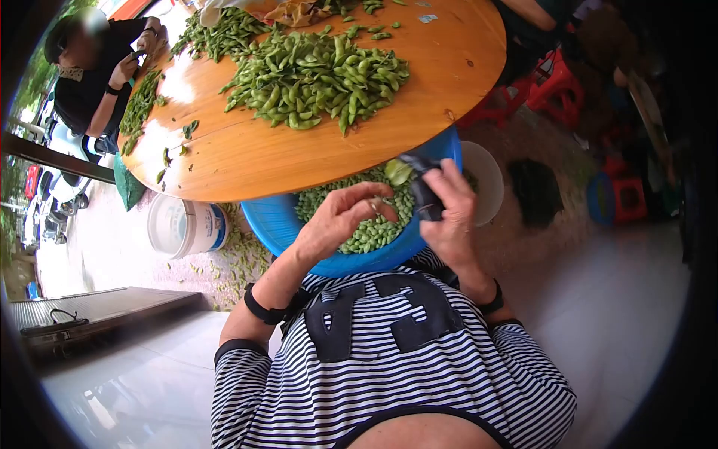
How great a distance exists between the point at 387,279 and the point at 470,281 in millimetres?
116

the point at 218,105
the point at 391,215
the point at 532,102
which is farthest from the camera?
the point at 532,102

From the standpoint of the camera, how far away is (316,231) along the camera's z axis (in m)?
0.265

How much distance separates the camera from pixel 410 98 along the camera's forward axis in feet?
1.056

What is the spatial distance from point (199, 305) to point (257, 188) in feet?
3.632

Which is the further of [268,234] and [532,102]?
[532,102]

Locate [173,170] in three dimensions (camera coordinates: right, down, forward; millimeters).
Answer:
(-331, -79, 341)

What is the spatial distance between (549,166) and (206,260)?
6.600 feet

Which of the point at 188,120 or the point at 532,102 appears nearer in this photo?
the point at 188,120

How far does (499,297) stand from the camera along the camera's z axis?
27.4 centimetres

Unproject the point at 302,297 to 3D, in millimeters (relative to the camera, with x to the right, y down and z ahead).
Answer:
(-79, 152, 381)

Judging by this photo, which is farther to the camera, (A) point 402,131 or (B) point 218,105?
(B) point 218,105

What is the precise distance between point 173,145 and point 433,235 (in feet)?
1.577

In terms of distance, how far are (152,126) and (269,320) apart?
0.492 m

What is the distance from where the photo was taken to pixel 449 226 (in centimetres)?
22.8

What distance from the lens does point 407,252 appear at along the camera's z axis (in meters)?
0.345

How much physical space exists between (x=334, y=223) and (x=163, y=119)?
0.458 metres

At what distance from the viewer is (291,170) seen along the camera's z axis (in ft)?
1.071

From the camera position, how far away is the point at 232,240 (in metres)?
1.066

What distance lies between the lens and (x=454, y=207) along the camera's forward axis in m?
0.223

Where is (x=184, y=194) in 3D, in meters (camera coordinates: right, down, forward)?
(-0.291, -0.032, 0.337)

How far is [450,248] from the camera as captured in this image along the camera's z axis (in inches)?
9.19

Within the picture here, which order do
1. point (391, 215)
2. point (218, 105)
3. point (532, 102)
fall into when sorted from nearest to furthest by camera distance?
point (391, 215)
point (218, 105)
point (532, 102)
